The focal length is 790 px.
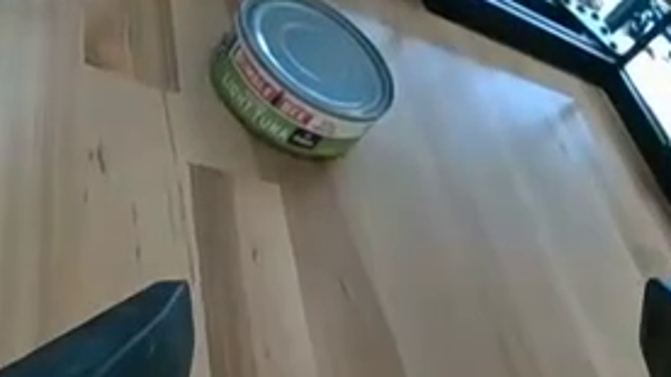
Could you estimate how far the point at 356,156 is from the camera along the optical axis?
399mm

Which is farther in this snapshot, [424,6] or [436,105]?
[424,6]

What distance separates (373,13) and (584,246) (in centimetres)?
20.0

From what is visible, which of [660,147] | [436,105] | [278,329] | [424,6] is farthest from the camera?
[660,147]

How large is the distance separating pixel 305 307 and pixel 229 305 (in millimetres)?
34

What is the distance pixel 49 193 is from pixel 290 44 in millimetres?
138

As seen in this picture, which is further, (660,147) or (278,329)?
(660,147)

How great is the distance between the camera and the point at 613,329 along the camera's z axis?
0.43 metres

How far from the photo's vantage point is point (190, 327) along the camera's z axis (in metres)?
0.11

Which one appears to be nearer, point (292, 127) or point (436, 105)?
point (292, 127)

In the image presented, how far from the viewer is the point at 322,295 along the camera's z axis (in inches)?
12.73

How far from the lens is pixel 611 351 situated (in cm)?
41.9

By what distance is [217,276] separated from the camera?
0.30 m

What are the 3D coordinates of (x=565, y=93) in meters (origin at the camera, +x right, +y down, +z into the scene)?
(0.182, -0.075, 0.618)

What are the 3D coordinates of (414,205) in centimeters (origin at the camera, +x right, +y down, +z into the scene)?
(4.1, 0.8, 40.2)

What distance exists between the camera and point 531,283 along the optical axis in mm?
416

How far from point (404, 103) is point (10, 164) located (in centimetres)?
24.4

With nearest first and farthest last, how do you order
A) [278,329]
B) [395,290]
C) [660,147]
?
[278,329] → [395,290] → [660,147]

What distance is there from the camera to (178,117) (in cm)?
34.3

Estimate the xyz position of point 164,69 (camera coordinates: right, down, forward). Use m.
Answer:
(-0.077, -0.054, 0.358)

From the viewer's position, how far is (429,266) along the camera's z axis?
0.38 meters

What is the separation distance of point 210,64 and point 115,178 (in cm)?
9.9

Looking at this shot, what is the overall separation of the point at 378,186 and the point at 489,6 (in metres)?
0.25
